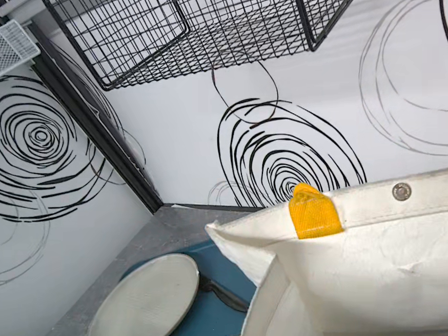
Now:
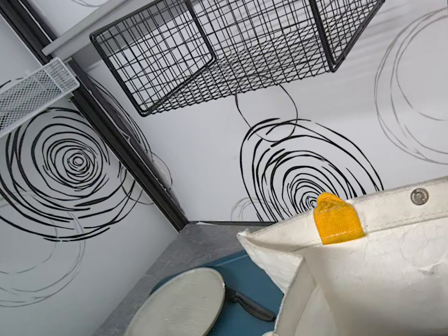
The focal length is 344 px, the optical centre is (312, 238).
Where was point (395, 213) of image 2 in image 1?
[376, 208]
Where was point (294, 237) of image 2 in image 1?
[268, 230]
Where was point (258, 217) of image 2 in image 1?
[236, 202]
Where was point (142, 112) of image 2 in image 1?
[105, 86]
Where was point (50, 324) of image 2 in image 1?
[11, 309]
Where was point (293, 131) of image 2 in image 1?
[273, 112]
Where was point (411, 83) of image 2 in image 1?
[398, 67]
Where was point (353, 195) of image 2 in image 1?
[335, 184]
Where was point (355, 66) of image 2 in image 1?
[340, 46]
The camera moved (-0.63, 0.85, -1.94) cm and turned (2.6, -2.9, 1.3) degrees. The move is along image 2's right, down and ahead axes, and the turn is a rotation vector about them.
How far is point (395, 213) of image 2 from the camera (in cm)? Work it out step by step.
Same point in image 1: (376, 208)
Lens distortion: small
With the camera's turn undone = (376, 208) rotated by (-2.6, 2.9, -1.3) degrees = (393, 222)
Parallax in y = 222 - 213 = 9 px, too small to triangulate
Depth ≈ 28.5 cm
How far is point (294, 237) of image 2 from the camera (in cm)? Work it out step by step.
Same point in image 1: (268, 230)
Lens distortion: small
With the camera's turn undone = (268, 230) rotated by (-2.6, 2.9, -1.3) degrees = (286, 246)
Parallax in y = 246 - 237 = 9 px, too small to triangulate
Depth ≈ 31.5 cm
